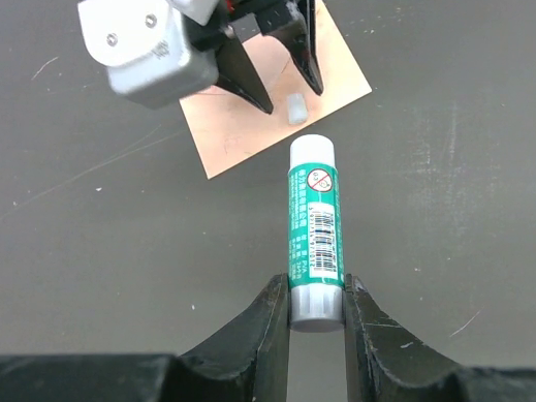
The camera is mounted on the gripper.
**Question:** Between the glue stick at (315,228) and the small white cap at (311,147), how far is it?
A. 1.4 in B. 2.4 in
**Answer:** A.

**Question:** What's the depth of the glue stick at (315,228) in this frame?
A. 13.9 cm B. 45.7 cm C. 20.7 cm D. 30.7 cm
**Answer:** A.

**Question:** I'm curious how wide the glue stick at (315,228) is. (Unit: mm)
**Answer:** 19 mm

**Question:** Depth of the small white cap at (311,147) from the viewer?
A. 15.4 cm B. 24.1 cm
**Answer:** A.

